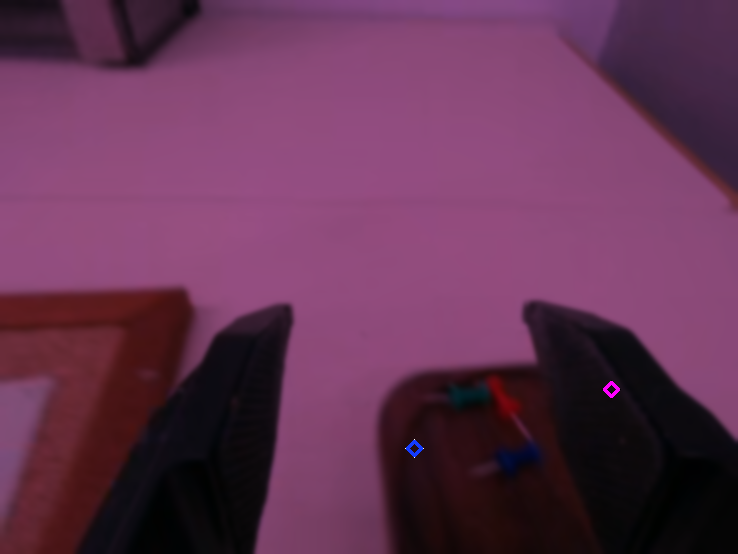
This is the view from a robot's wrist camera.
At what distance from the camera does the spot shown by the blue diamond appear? The spot shown by the blue diamond lies at roughly 6.0 inches from the camera.
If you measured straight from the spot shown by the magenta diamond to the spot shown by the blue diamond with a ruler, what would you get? The segment joining the spot shown by the magenta diamond and the spot shown by the blue diamond has a length of 3.7 inches.
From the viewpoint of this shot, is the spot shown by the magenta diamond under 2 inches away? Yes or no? no
